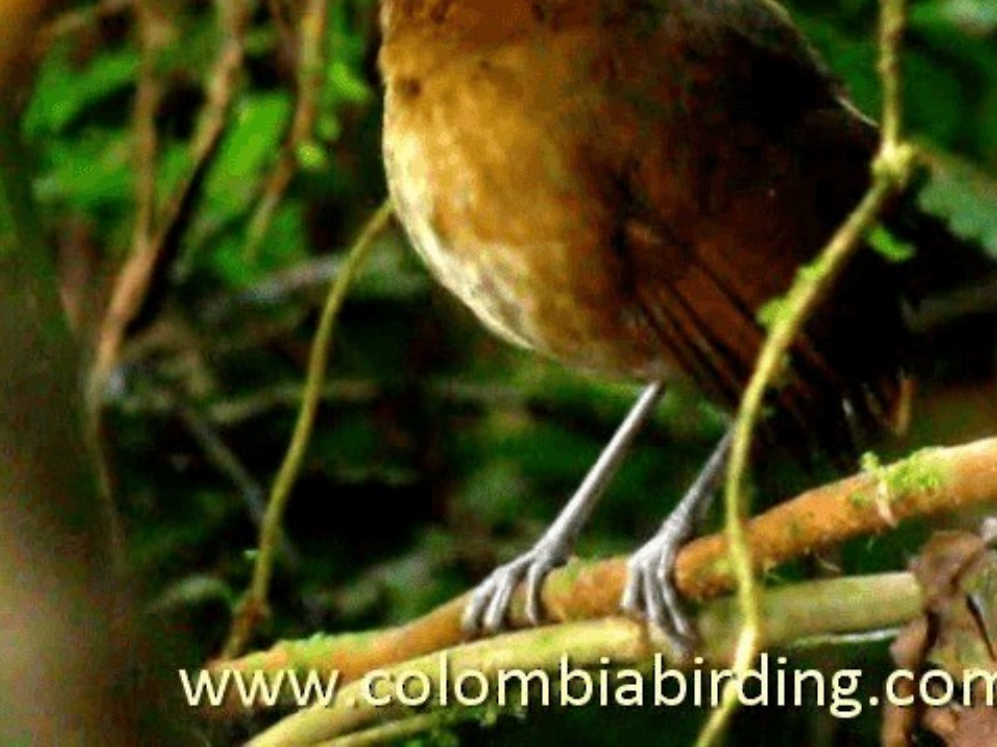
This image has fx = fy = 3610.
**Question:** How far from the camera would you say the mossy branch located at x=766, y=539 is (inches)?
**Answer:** About 27.2 inches.

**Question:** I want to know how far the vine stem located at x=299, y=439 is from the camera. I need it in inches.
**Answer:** About 31.1 inches.

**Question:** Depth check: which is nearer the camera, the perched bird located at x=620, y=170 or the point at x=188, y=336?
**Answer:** The perched bird located at x=620, y=170.

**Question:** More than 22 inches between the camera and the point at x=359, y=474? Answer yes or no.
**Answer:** Yes.

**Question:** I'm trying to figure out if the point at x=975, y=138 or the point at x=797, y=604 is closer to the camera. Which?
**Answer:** The point at x=797, y=604.

